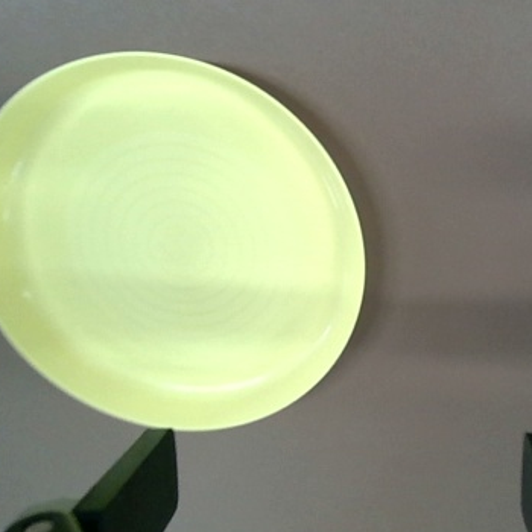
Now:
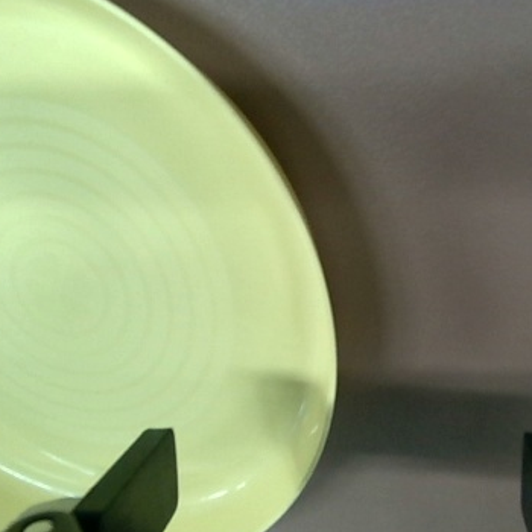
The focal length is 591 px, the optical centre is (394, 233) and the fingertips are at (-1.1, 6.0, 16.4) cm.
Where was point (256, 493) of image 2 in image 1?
[298, 372]
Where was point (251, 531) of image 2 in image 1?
[293, 396]
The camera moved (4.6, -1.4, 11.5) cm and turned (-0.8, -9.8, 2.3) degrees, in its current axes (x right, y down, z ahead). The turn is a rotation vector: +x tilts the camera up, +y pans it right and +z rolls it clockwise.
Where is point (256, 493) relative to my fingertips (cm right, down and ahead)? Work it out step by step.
Same point in image 1: (298, 372)
Lens distortion: small
Without the rotation = (298, 372) rotated by (0.8, 9.8, -2.3) degrees = (405, 363)
Parallax in x = 405 − 256 = 149 px
Pixels from centre = 405 − 394 = 11 px
Depth = (focal length × move right − pixels from centre × move ahead) / parallax = (591 × 4.6 − 11 × 11.5) / 149 = (2718.6 − 126.5) / 149 = 2592.1 / 149 = 17.4 cm
Right of the camera = (x − centre x) × depth / focal length = (256 − 394) × 17.4 / 591 = -4.1 cm
Down from the camera = (y − centre y) × depth / focal length = (493 − 233) × 17.4 / 591 = 7.7 cm
From the fingertips = (right, down, depth) − fingertips = (-4.1, 7.7, 17.4) − (-1.1, 6.0, 16.4) = (-3.0, 1.7, 1.0) cm
Between the fingers? no
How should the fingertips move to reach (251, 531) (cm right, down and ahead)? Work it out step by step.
Same point in image 1: (293, 396)
Lens distortion: small
Without the rotation = (293, 396) rotated by (0.8, 9.8, -2.3) degrees = (402, 387)
Parallax in x = 402 − 251 = 151 px
Pixels from centre = 402 − 394 = 8 px
Depth = (focal length × move right − pixels from centre × move ahead) / parallax = (591 × 4.6 − 8 × 11.5) / 151 = (2718.6 − 92) / 151 = 2626.6 / 151 = 17.4 cm
Right of the camera ≈ -4.3 cm
Down from the camera ≈ 8.9 cm
From the fingertips = (right, down, depth) − fingertips = (-4.3, 8.9, 17.4) − (-1.1, 6.0, 16.4) = (-3.2, 2.9, 1.0) cm
Between the fingers? no
